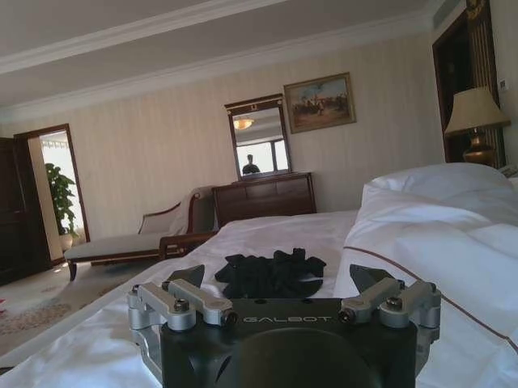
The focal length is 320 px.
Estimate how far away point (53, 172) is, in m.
4.937
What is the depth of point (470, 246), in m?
0.413
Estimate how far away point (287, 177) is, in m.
3.561
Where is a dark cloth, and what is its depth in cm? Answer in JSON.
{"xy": [252, 276], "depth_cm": 81.2}
